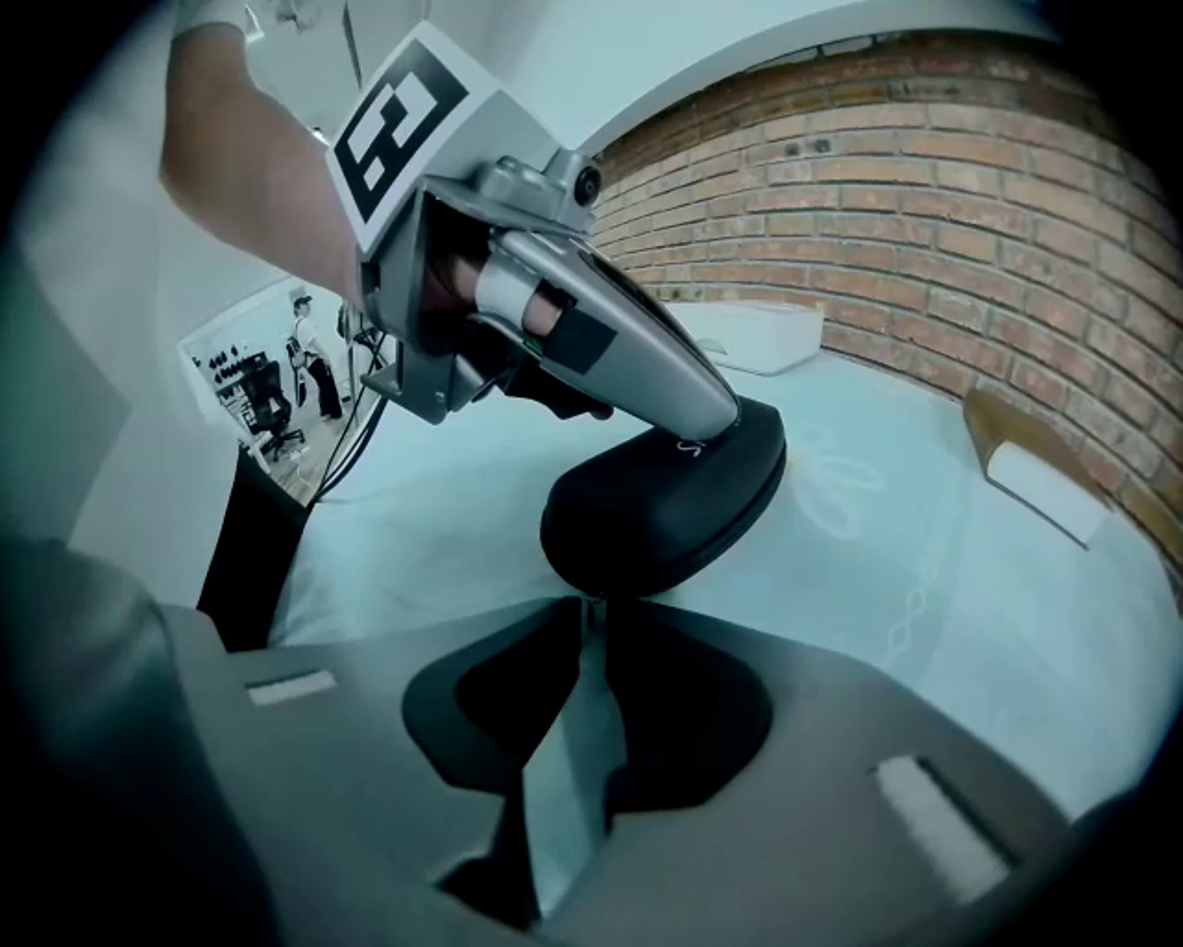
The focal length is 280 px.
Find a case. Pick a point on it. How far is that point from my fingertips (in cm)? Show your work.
Where the fingertips would meet: pixel (575, 594), depth ≈ 10.7 cm
Case: pixel (664, 494), depth ≈ 9.9 cm
Ahead = object depth - fingertip depth = 9.9 - 10.7 = -0.8 cm
Right of the fingertips ≈ 3.3 cm
Down from the fingertips ≈ -4.1 cm
Distance = √(ahead² + right² + down²) = √((-0.8)² + 3.3² + (-4.1)²) = 5.3 cm
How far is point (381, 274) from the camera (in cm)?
7.7
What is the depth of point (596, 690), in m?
0.100
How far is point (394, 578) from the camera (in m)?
0.134
